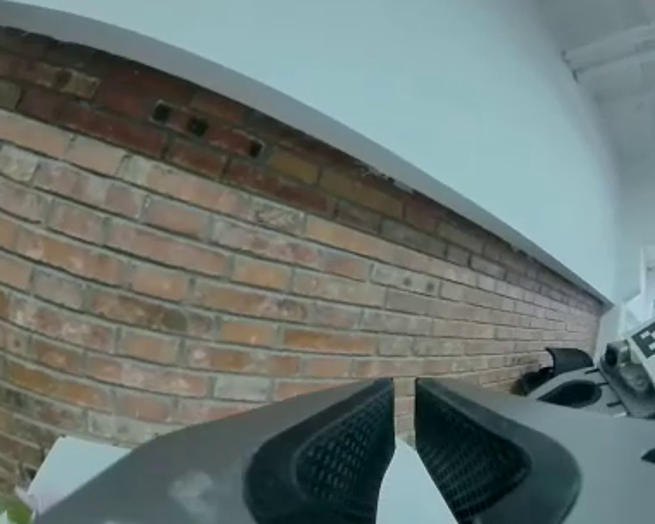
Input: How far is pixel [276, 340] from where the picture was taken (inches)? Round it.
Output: 21 inches
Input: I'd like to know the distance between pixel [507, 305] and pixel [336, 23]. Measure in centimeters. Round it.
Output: 107 centimeters
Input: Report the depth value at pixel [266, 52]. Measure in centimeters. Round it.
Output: 37 centimeters
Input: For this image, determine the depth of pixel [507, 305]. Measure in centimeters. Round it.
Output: 87 centimeters
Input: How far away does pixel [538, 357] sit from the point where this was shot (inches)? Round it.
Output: 40 inches
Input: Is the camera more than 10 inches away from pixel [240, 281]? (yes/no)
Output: yes
